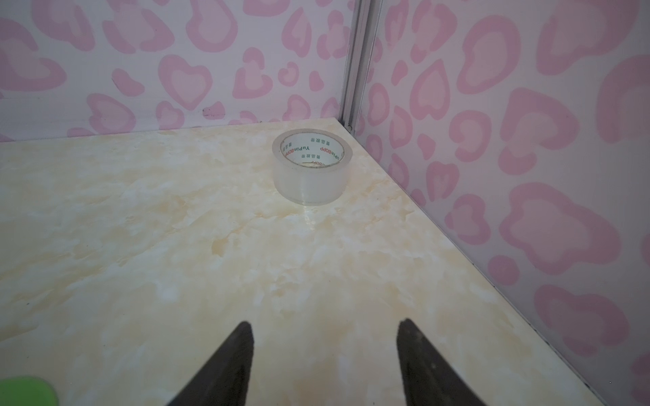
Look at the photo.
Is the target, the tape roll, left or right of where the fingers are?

I'm going with left.

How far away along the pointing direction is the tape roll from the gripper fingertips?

Estimated 26.4 centimeters.

